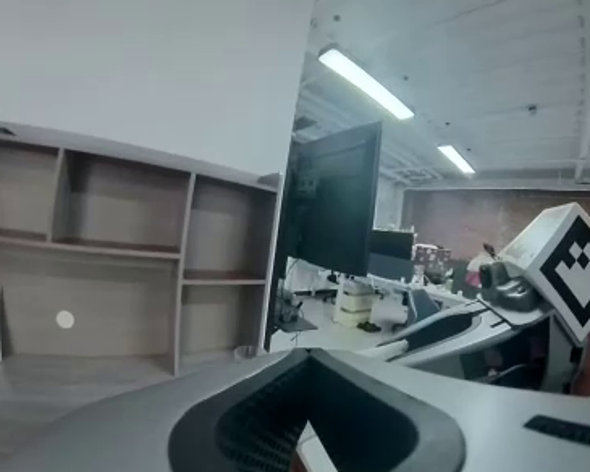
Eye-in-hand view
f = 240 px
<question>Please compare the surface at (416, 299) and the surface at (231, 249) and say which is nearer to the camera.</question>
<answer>The surface at (231, 249).</answer>
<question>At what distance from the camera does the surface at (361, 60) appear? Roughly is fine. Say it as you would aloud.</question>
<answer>Two hundred three centimetres.</answer>
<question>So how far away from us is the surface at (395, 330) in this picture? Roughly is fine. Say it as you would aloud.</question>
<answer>Three hundred one centimetres.</answer>
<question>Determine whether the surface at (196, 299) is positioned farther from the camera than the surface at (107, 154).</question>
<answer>Yes.</answer>
